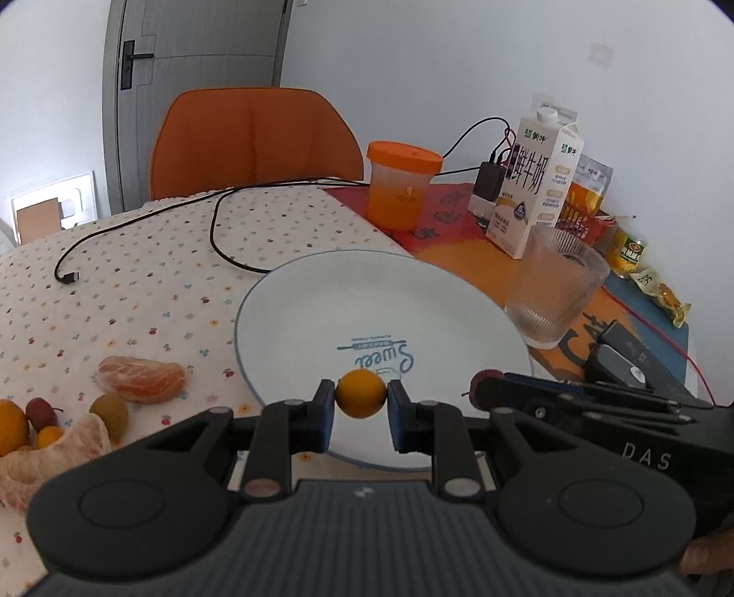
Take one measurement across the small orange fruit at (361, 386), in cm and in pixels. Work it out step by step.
True size ≈ 2.1 cm
Endpoints: (361, 368), (361, 418)
Apparent size = 418 − 368 = 50 px
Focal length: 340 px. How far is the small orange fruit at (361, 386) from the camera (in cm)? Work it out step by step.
Depth = focal length × true size / apparent size = 340 × 2.1 / 50 = 14.3 cm
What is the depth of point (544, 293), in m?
0.271
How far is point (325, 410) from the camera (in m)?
0.108
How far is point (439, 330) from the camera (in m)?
0.280
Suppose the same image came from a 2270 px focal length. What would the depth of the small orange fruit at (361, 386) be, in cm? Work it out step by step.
Depth = focal length × true size / apparent size = 2270 × 2.1 / 50 = 95.3 cm
